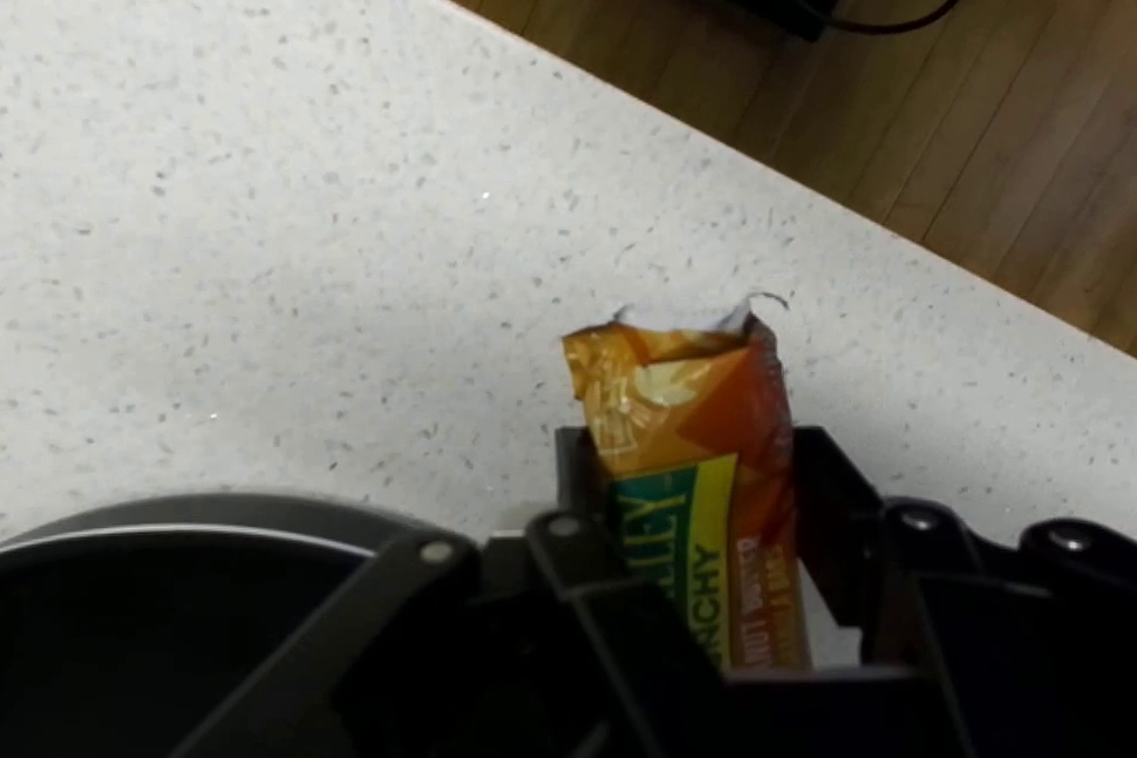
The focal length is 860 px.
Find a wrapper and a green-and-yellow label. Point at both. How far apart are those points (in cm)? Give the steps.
Wrapper: at (706, 418), depth ≈ 15.3 cm
Green-and-yellow label: at (679, 530), depth ≈ 15.4 cm
Offset in the image plane ≈ 2.1 cm
Depth offset = 15.4 - 15.3 = 0.1 cm
Straight-line distance = √(offset in the image plane² + depth offset²) = √(2.1² + 0.1²) = 2.1 cm
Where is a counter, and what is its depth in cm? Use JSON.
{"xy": [247, 271], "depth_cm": 24.0}
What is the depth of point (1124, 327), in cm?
119.6
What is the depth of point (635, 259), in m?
0.247
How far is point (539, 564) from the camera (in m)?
0.118
